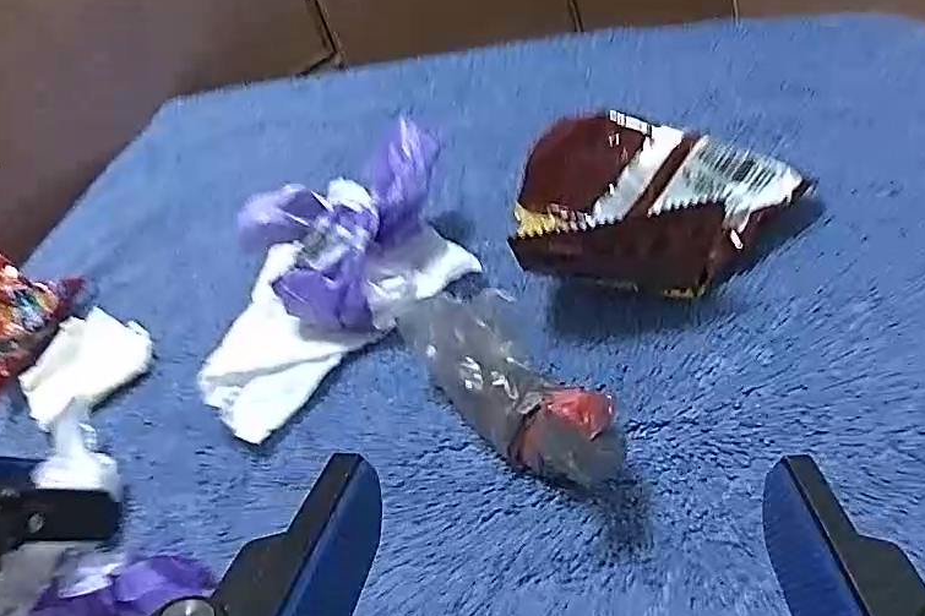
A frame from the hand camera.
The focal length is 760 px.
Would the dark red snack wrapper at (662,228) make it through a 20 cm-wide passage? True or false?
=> True.
